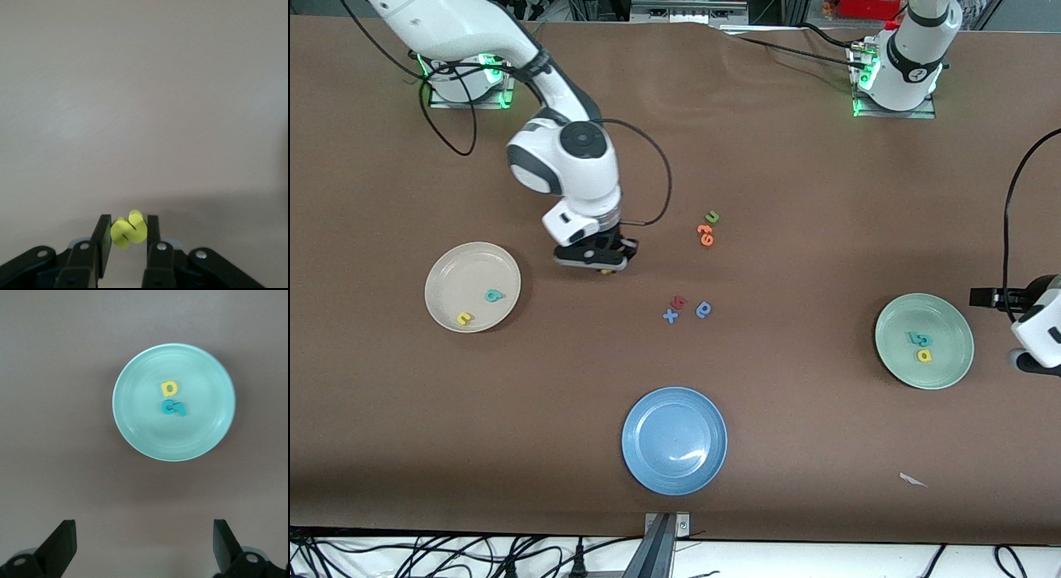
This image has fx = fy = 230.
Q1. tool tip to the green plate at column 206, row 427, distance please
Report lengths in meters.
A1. The gap is 0.269 m.

